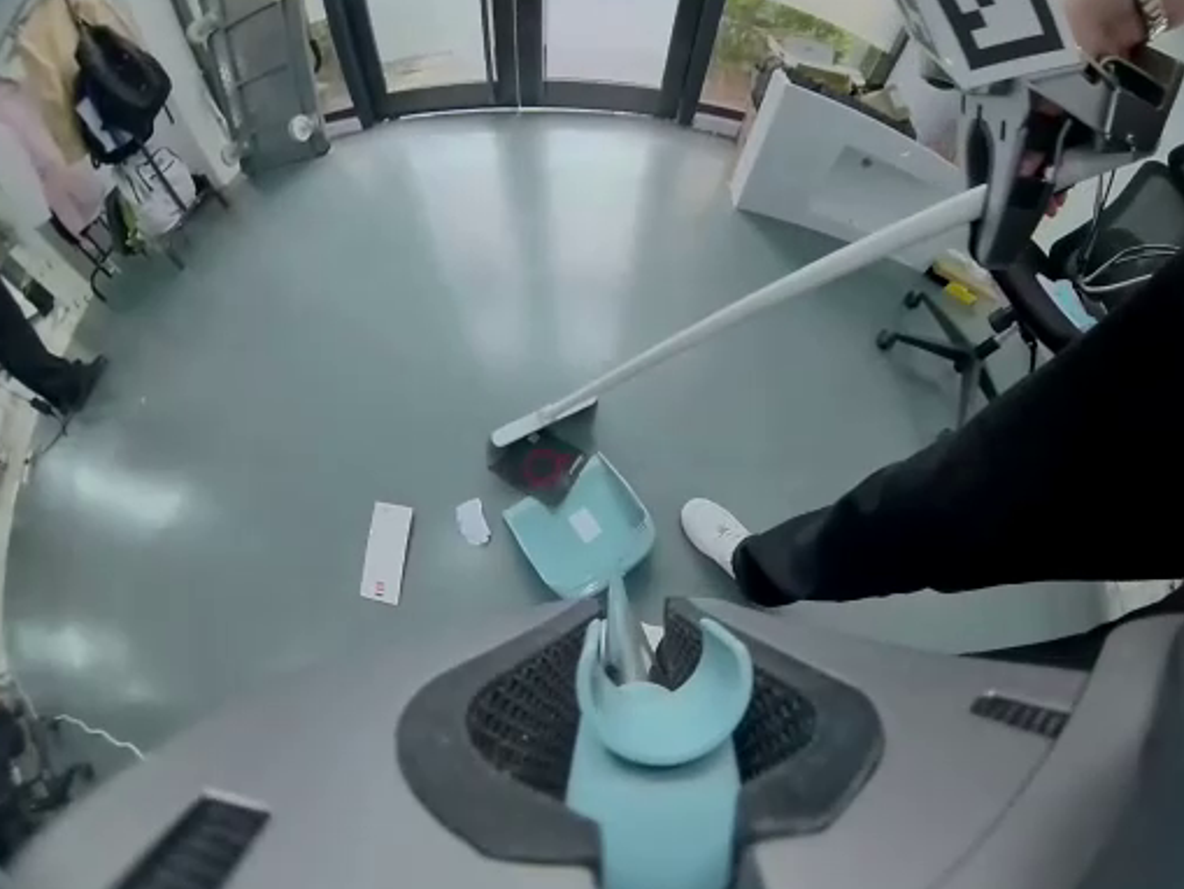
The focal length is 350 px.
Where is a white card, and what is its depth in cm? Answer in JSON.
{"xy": [389, 520], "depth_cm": 65.6}
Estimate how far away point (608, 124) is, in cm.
139.7
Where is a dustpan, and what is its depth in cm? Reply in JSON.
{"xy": [585, 541], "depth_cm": 71.0}
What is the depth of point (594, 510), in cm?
73.5
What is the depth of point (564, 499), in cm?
73.4
